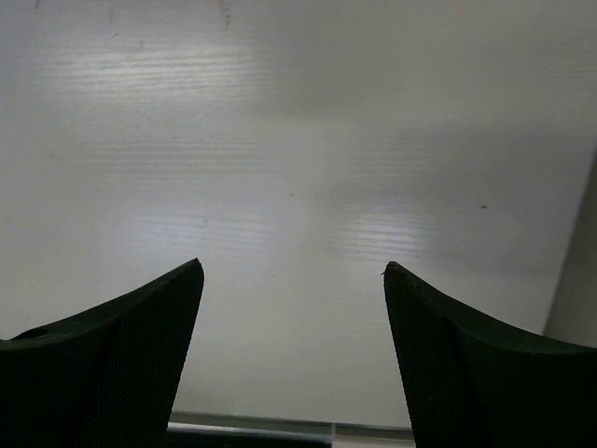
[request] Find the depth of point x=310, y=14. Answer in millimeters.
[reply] I'd estimate 212 mm.
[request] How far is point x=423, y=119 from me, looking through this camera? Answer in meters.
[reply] The depth is 0.228 m.
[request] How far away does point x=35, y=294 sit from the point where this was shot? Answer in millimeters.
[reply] The depth is 310 mm.
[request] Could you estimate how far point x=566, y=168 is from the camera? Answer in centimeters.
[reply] Close to 23.2 cm.
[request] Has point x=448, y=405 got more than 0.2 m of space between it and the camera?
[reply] No.
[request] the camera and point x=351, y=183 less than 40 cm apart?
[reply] Yes.
